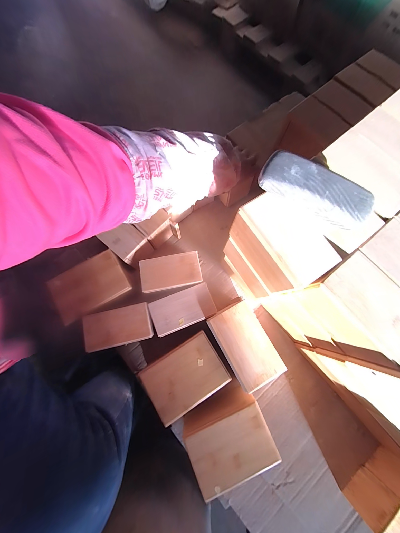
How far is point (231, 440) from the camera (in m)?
0.392
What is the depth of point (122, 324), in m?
0.442
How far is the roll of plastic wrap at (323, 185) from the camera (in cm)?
28.0
